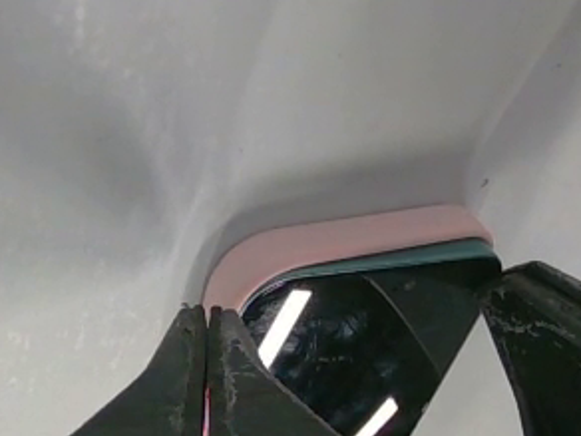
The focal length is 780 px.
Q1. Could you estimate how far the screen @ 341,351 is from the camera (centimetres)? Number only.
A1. 18.3

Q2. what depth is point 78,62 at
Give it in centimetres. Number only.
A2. 11.9

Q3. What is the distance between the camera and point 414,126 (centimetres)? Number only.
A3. 16.9

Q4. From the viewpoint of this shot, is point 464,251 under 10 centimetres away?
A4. no

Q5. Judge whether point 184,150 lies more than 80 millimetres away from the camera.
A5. yes

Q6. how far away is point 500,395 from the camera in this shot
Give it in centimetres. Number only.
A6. 29.0

